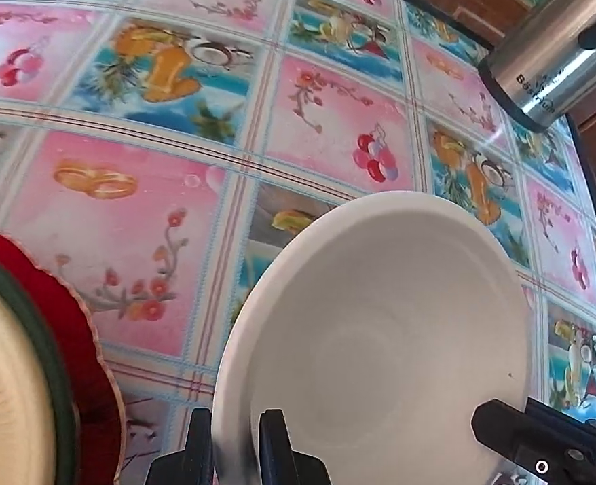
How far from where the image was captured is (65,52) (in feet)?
0.89

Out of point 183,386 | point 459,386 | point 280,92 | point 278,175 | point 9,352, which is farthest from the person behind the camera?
point 280,92

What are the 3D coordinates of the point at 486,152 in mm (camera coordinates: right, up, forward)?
(199, 101, 406)

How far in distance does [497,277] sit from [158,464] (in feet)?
0.43

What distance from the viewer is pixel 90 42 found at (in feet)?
0.93

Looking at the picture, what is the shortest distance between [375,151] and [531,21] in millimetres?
328

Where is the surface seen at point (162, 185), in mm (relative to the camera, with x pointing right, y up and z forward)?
(-82, 37, 248)

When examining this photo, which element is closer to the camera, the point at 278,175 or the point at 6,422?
the point at 6,422

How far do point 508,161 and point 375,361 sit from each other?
36.0 cm

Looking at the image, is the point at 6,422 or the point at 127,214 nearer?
the point at 6,422

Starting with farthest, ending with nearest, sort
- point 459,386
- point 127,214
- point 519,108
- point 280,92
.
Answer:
point 519,108, point 280,92, point 127,214, point 459,386

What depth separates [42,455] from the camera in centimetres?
10.9

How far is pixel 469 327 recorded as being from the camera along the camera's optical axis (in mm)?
157

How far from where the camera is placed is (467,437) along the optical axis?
15.2 cm

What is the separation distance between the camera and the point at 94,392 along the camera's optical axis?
143 mm

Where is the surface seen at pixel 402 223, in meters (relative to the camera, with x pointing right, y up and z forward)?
(0.033, 0.007, 0.131)

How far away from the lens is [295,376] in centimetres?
14.2

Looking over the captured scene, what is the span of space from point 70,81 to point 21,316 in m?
0.21

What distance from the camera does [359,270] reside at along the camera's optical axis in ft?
0.46

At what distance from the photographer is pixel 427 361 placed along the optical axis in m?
0.16

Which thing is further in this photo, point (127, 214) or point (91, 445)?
point (127, 214)

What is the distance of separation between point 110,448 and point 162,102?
23.1cm

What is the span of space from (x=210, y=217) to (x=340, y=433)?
15.0 cm
